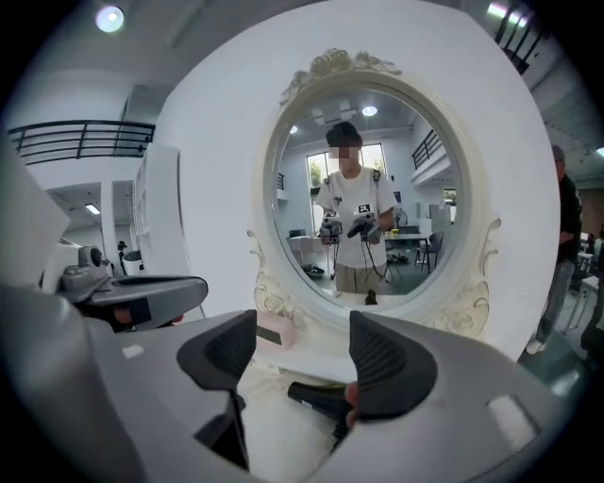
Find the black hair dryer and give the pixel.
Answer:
(316, 399)

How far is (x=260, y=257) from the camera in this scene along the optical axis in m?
0.41

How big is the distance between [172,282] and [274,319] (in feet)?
1.05

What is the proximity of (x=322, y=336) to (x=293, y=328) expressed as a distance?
0.283 feet

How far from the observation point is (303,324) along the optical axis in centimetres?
38.6

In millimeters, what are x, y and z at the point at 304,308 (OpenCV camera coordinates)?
(9, 179, 356)

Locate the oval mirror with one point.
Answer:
(310, 236)

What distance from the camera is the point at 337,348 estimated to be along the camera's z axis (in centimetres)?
32.3

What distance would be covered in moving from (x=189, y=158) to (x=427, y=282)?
130.4 cm

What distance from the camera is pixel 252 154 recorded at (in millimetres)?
354

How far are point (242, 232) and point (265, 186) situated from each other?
0.16 m

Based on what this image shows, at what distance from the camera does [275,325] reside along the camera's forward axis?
12.97 inches

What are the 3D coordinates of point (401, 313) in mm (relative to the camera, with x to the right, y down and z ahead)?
(225, 163, 259)

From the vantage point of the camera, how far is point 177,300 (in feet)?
0.29

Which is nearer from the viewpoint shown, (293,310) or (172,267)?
(293,310)

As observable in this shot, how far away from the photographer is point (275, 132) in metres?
0.31

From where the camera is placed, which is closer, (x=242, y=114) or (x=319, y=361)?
(x=319, y=361)

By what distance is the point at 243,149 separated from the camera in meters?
0.37
